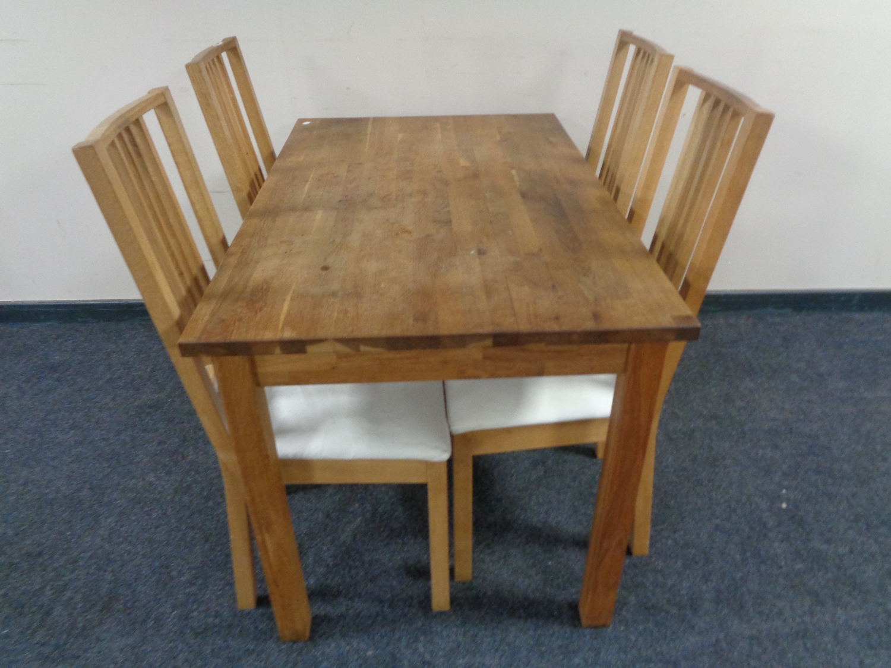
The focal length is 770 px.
How far from the camera would you say the table apron at (438, 365) is in m? Format: JSON -> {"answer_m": 1.17}
How far from the camera would you say the cream seat cushion at (360, 421) is in m? Format: JSON -> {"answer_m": 1.36}
How far from the camera would you say the dining chair at (294, 411) is in m? Format: JSON -> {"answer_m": 1.39}
How far from the camera would you say point (552, 224) is in m? Format: JSON -> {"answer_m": 1.39}
How far from the camera would you say the wooden dining table is in m? Format: JSON -> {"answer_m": 1.17}
How far from the camera would you say point (572, 228) is in m? Format: JSON -> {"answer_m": 1.37}
What's the depth to point (766, 505) in m? Format: JSON -> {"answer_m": 1.75}
distance from camera to point (503, 410) in m? Format: JSON -> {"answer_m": 1.39}
